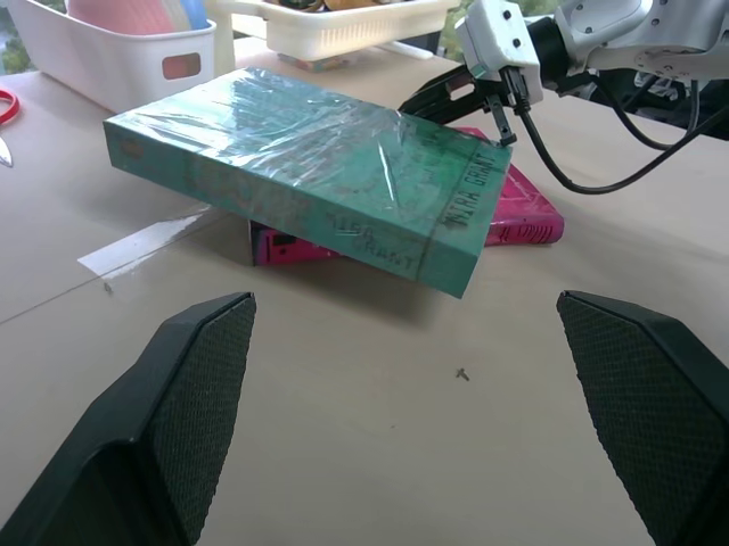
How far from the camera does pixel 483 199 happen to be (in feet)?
0.833

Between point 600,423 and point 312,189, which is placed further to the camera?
point 312,189

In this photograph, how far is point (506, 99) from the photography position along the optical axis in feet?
0.951

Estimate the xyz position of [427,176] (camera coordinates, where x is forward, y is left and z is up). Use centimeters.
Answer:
(26.4, -3.7, 5.8)

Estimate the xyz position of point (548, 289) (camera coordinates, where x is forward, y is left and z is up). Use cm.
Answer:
(29.4, -12.0, -0.9)

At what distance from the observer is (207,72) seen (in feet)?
1.290

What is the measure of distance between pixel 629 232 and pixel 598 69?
0.128 m

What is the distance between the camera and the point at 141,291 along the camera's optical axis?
0.835ft

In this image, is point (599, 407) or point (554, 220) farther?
point (554, 220)

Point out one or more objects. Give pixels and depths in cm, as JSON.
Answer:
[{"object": "book", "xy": [306, 172], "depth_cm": 24.4}]

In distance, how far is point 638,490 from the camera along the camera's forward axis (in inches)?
2.91

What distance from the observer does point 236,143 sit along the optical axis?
0.836 feet

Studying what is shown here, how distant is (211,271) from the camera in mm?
274

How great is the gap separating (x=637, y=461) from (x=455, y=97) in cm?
44.9

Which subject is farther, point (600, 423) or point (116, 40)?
point (116, 40)

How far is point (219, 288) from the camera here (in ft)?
0.864

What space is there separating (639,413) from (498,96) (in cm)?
26.3

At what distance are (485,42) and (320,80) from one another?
0.346m
